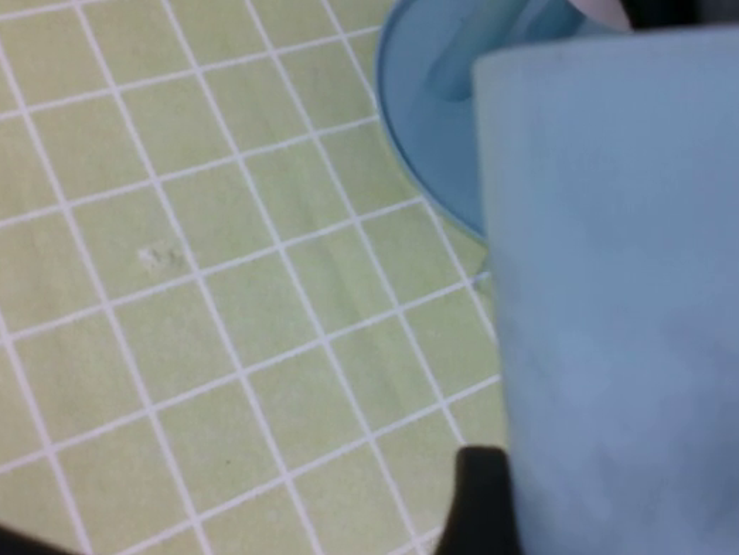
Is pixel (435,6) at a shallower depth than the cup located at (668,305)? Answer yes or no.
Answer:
No
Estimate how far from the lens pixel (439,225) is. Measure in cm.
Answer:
38.9 cm
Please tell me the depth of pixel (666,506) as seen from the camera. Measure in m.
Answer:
0.089 m
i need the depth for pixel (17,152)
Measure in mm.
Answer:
348 mm
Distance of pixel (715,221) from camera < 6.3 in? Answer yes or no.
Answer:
Yes
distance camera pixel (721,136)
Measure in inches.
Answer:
3.1 in
